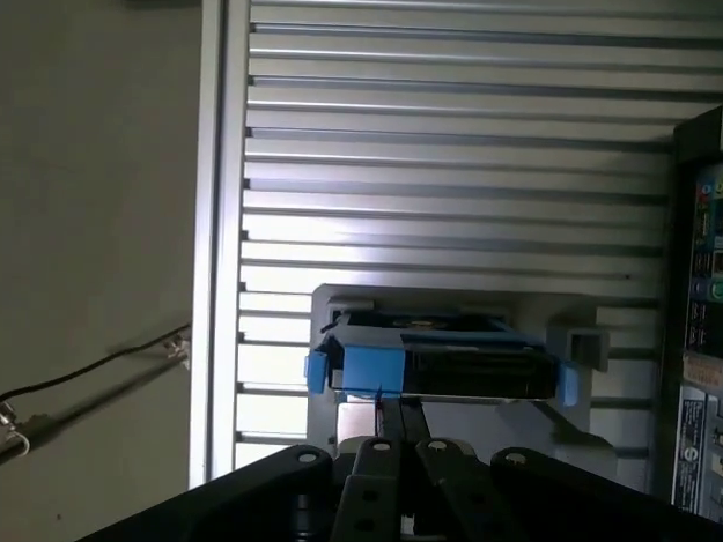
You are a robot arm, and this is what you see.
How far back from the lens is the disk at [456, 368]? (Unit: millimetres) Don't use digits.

One hundred ninety-six millimetres

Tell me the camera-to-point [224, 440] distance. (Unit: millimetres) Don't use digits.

Three hundred fifty-seven millimetres

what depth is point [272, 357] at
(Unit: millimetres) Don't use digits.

Three hundred fifty-five millimetres

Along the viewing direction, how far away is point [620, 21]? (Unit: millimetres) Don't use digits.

Three hundred forty-one millimetres

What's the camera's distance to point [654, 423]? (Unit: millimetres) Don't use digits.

Three hundred forty millimetres

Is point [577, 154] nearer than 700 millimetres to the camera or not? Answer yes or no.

Yes

